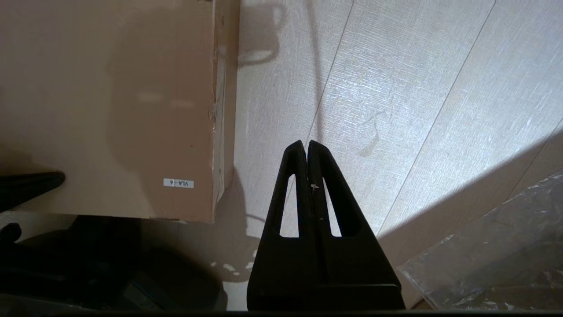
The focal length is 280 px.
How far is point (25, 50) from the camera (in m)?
0.33
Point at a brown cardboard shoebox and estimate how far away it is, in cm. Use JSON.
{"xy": [110, 88], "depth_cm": 34.4}
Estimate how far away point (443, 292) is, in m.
0.61
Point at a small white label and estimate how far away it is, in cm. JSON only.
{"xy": [178, 183], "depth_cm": 37.9}
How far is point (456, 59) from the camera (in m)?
0.43
